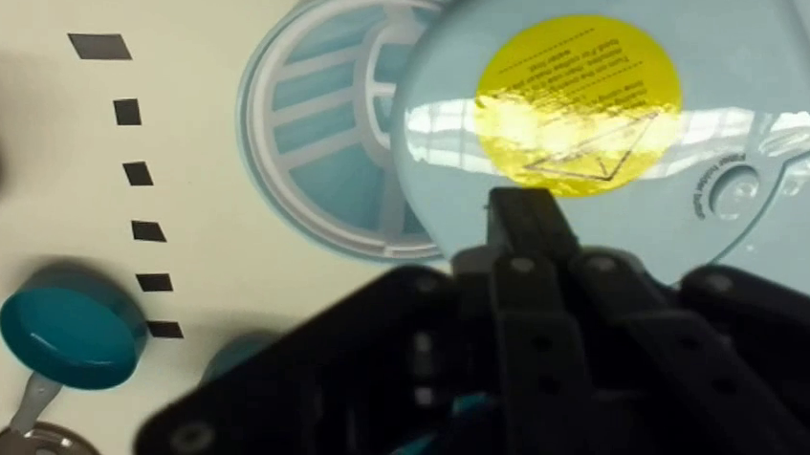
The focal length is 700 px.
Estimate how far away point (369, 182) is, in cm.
29.6
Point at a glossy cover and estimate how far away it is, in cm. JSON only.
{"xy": [728, 77], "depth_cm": 21.4}
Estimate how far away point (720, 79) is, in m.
0.214
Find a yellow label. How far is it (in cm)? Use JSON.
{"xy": [581, 103], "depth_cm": 22.3}
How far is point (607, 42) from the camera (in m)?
0.213
